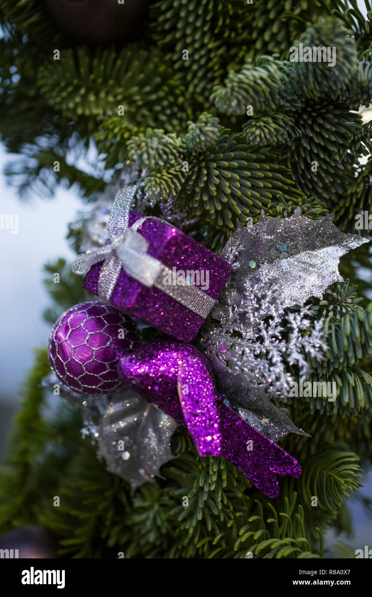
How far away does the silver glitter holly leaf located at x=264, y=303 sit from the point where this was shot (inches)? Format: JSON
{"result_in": 7.8}
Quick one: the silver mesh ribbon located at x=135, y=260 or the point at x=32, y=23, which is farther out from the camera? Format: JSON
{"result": "point at x=32, y=23"}
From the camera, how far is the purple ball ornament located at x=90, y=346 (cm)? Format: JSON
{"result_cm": 20.8}
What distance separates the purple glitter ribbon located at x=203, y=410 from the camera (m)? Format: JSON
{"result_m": 0.185}
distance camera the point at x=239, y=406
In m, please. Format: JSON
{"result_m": 0.207}
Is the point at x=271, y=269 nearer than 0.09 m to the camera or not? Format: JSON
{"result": false}
